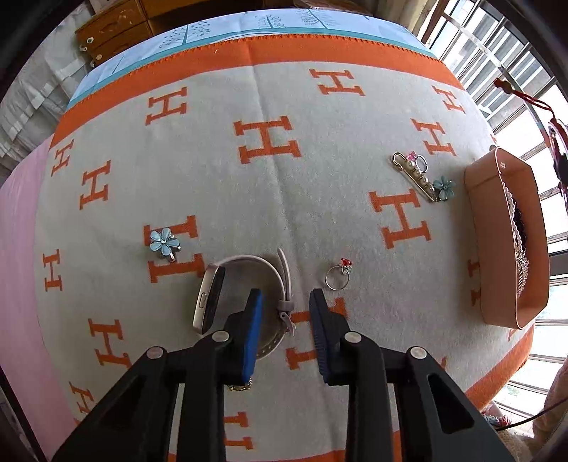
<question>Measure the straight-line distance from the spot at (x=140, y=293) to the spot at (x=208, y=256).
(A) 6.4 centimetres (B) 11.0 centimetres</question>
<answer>A</answer>
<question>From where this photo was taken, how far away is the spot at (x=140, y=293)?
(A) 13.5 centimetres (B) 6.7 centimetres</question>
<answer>A</answer>
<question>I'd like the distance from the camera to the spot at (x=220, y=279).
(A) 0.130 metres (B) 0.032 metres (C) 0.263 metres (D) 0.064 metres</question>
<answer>A</answer>
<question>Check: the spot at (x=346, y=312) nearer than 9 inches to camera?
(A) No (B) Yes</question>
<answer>B</answer>
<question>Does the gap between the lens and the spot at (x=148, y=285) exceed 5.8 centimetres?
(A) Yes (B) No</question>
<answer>A</answer>
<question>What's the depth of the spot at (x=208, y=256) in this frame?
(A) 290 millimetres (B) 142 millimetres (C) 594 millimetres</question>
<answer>B</answer>
